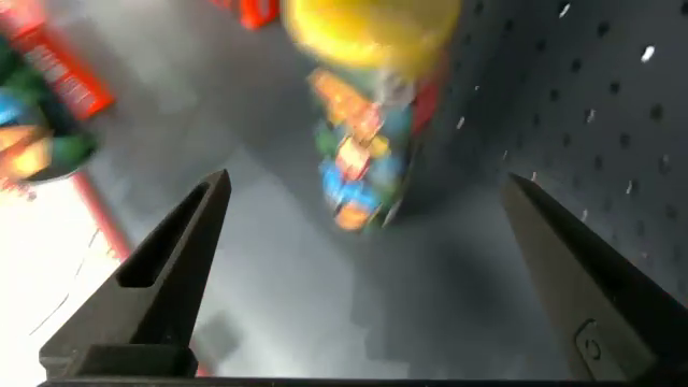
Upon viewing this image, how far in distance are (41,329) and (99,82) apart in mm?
272

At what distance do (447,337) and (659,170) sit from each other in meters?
0.185

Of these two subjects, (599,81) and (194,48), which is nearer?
(599,81)

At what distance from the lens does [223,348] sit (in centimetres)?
28.0

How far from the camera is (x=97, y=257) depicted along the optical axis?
0.319m

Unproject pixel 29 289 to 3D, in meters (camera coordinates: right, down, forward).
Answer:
(-0.281, 0.086, 0.312)

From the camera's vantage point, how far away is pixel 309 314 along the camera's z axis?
293 millimetres

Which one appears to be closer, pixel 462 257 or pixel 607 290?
pixel 607 290

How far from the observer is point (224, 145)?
370 mm

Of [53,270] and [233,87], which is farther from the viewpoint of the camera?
[233,87]

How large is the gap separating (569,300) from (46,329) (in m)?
0.384

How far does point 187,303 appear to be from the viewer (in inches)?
3.51

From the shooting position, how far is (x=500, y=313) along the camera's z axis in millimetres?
296

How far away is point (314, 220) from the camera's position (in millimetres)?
331

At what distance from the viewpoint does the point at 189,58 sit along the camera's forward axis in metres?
0.431

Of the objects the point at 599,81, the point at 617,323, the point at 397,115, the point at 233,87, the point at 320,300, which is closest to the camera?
the point at 617,323

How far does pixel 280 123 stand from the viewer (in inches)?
15.14

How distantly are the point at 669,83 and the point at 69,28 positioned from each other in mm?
619

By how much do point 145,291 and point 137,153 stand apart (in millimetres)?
342

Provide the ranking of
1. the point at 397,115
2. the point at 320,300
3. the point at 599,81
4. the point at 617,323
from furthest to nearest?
the point at 320,300 > the point at 599,81 > the point at 397,115 > the point at 617,323

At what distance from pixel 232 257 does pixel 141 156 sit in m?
0.154

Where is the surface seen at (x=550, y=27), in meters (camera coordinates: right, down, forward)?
(0.126, -0.101, 0.212)

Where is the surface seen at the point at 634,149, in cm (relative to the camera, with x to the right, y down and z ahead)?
(18.2, -2.7, 21.8)
